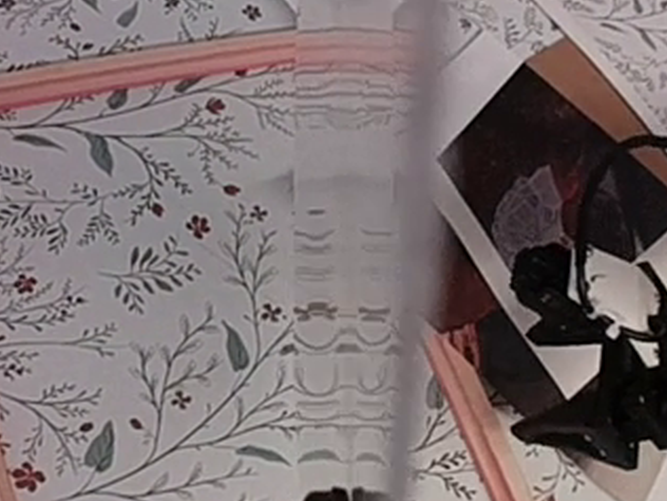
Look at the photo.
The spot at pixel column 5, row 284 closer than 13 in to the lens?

Nope

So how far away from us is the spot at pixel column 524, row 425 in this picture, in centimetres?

42.7 cm

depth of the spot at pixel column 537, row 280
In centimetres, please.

36.4 cm

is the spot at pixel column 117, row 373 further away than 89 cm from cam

Nope

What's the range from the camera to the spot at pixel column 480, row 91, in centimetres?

62.6 cm

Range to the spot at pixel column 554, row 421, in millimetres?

400 mm

